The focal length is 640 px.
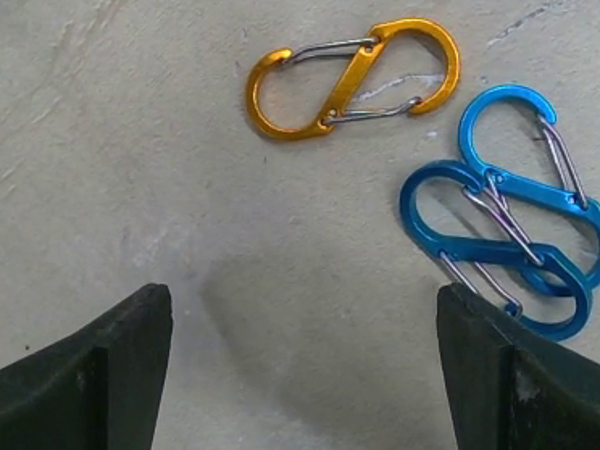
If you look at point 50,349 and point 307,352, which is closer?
point 50,349

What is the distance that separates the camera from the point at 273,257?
16.2 centimetres

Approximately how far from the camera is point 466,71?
0.490 ft

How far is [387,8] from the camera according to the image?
151 millimetres

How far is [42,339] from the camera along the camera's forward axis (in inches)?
6.93

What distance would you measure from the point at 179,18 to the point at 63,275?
7.5cm

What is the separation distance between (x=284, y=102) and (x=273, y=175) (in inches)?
0.72

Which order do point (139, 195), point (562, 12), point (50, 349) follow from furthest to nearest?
point (139, 195) > point (562, 12) > point (50, 349)

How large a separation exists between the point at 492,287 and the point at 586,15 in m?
0.066

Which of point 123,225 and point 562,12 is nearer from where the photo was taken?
point 562,12

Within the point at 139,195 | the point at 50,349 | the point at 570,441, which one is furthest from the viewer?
the point at 139,195

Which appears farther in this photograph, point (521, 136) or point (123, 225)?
point (123, 225)

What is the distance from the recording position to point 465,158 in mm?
147

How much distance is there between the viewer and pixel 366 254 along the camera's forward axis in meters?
0.158

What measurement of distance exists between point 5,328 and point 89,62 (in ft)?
0.255

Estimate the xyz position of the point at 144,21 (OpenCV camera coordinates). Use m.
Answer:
(-0.040, -0.052, 0.162)

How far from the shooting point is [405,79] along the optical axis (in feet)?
0.498

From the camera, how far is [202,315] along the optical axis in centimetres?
16.7

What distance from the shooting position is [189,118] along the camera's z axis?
0.162m

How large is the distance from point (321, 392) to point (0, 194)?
0.336ft

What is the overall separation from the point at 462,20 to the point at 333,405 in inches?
3.95

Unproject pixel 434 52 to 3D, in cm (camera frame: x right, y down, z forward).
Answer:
(3.2, -4.1, 15.0)

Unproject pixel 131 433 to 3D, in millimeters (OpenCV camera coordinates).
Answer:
(-31, 38, 116)
